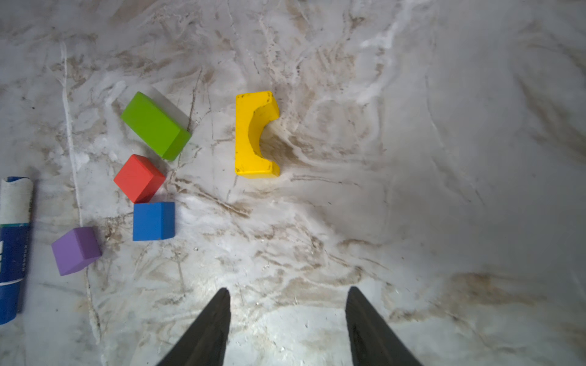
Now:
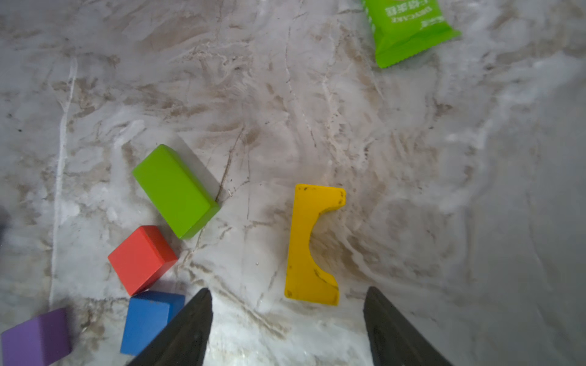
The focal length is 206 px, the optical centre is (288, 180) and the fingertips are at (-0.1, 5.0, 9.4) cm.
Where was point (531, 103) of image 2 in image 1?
[429, 1]
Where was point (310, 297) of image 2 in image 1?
[252, 170]
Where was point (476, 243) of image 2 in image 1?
[386, 122]
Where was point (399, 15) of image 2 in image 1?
out of view
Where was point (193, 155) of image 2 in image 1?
[166, 99]
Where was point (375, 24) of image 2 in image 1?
out of view
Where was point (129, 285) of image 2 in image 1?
[130, 196]
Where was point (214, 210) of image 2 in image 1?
[186, 136]
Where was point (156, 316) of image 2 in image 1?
[152, 212]
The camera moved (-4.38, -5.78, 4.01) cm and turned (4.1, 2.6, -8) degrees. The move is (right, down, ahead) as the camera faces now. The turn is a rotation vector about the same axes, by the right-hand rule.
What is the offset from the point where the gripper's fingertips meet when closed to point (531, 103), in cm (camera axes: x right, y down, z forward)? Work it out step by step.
Same point in image 1: (429, 1)
Lens distortion: small
With the camera's turn undone = (429, 1) rotated by (-4.1, -2.6, 8) degrees = (429, 49)
Disparity in x = 429 - 531 = -102 px
Pixels from centre = 429 - 288 = 141 px
Depth = (focal length * move right - pixels from centre * move ahead) / disparity = (206 * (-4.38) - 141 * 4.01) / (-102) = (-902.28 - 565.41) / (-102) = -1467.69 / (-102) = 14.4 cm
Right of the camera ≈ 17.0 cm
Down from the camera ≈ -5.1 cm
From the fingertips = (right, down, depth) - fingertips = (17.0, -5.1, 14.4) - (-0.1, 5.0, 9.4) = (17.1, -10.1, 5.0) cm
Between the fingers? no
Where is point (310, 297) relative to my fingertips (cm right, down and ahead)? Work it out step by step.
Same point in image 1: (252, 170)
Lens distortion: small
With the camera's turn undone = (252, 170) rotated by (-4.1, -2.6, 8) degrees = (243, 179)
Disparity in y = 179 - 297 = -118 px
Pixels from centre = 179 - 180 = -1 px
Depth = (focal length * move down - pixels from centre * move ahead) / disparity = (206 * (-5.78) - (-1) * 4.01) / (-118) = (-1190.68 - (-4.01)) / (-118) = -1186.67 / (-118) = 10.1 cm
Right of the camera ≈ 1.1 cm
Down from the camera ≈ 5.4 cm
From the fingertips = (right, down, depth) - fingertips = (1.1, 5.4, 10.1) - (-0.1, 5.0, 9.4) = (1.2, 0.4, 0.7) cm
Between the fingers? yes
